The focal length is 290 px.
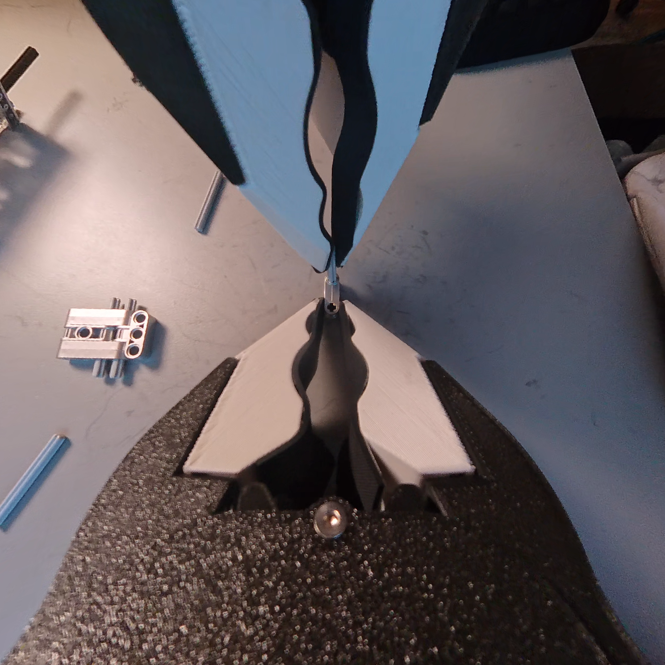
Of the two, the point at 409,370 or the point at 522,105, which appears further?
the point at 522,105

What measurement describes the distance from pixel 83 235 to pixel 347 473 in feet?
0.613

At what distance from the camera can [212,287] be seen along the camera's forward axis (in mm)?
157

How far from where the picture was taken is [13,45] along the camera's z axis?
0.195m

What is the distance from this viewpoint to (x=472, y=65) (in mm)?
207

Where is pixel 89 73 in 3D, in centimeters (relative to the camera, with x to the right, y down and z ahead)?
(-15.7, -16.8, 19.2)

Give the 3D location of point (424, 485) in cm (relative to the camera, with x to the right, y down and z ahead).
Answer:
(2.0, 3.3, 6.2)

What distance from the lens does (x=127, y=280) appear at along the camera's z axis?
0.510 feet

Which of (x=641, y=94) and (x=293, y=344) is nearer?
(x=293, y=344)

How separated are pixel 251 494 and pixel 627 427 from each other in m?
0.185

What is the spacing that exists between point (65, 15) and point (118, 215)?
17.0 cm

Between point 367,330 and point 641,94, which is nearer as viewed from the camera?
point 367,330

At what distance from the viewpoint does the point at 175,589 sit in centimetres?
4.4

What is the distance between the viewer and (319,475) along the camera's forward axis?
0.438ft

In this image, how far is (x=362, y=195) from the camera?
103 millimetres

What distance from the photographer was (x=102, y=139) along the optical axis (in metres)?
0.179

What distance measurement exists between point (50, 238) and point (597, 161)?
0.332 meters

